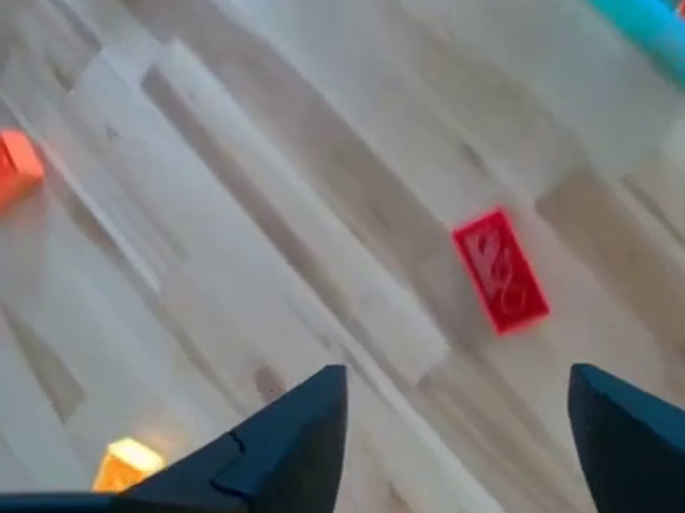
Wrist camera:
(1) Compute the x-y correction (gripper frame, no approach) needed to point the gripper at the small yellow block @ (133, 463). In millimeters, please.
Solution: left: 197 millimeters and down: 170 millimeters
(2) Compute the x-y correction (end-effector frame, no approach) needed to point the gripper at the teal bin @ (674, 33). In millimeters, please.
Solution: right: 106 millimeters and up: 83 millimeters
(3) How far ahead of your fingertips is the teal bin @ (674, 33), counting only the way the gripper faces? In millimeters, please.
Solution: 168 millimeters
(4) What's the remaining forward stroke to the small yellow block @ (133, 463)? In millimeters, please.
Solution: 191 millimeters
